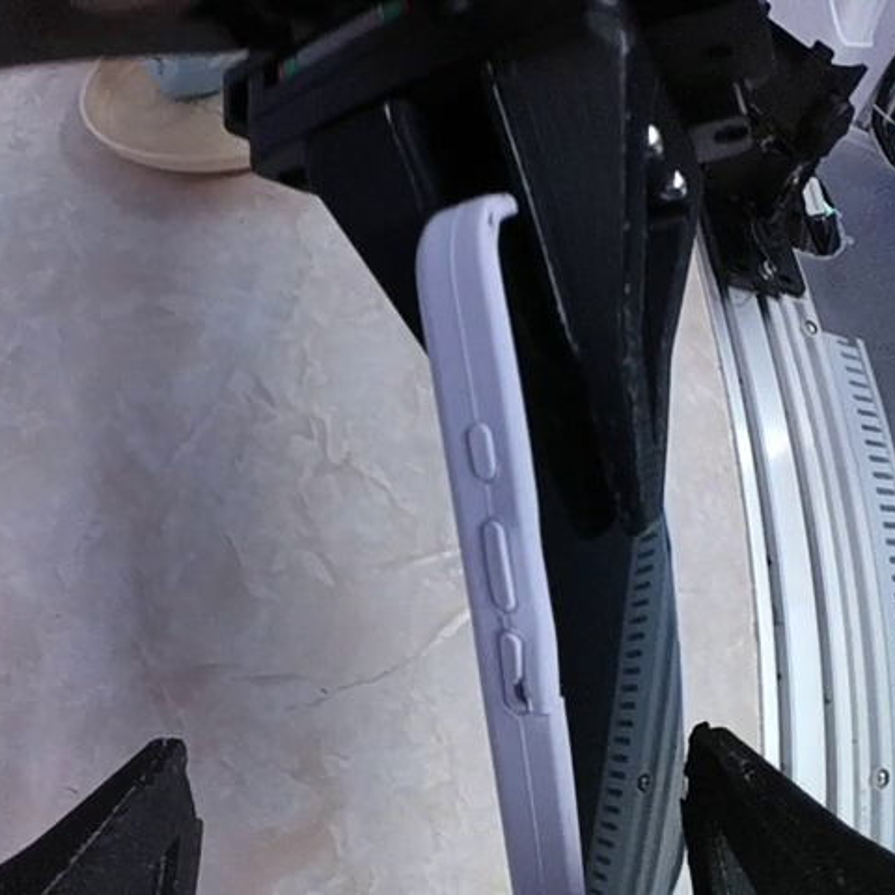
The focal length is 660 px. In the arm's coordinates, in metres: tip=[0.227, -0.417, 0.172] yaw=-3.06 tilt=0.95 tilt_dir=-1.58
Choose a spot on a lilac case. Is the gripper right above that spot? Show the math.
Lilac case: pixel (489, 541)
Going straight down, the gripper lands at: (386, 772)
Error right in the image ≈ 0.002 m
Error up in the image ≈ 0.028 m
Image right, in the arm's axes = (cos(yaw), sin(yaw)) = (cos(-3.06), sin(-3.06)) = (-0.997, -0.082)
Image up, in the arm's axes = (-sin(yaw), cos(yaw)) = (0.082, -0.997)
Move = error right × image right + error up × image up = 0.002 × (-0.997, -0.082) + 0.028 × (0.082, -0.997) = (0.000, -0.028) m
Goal = tip + move = (0.227, -0.417) + (0.000, -0.028) = (0.227, -0.445) m
Distance to move = √(0.000² + (-0.028)²) = 0.028 m
Lined up (within 0.02 m)? 0.028 ≥ 0.02, so no
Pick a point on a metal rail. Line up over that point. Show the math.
Metal rail: pixel (821, 562)
Going straight down, the gripper lands at: (386, 772)
Error right in the image ≈ 0.228 m
Error up in the image ≈ 0.088 m
Image right, in the arm's axes = (cos(yaw), sin(yaw)) = (cos(-3.06), sin(-3.06)) = (-0.997, -0.082)
Image up, in the arm's axes = (-sin(yaw), cos(yaw)) = (0.082, -0.997)
Move = error right × image right + error up × image up = 0.228 × (-0.997, -0.082) + 0.088 × (0.082, -0.997) = (-0.220, -0.106) m
Goal = tip + move = (0.227, -0.417) + (-0.220, -0.106) = (0.007, -0.523) m
Distance to move = √((-0.220)² + (-0.106)²) = 0.244 m
Lined up before the move (within 0.02 m)? 0.244 ≥ 0.02, so no
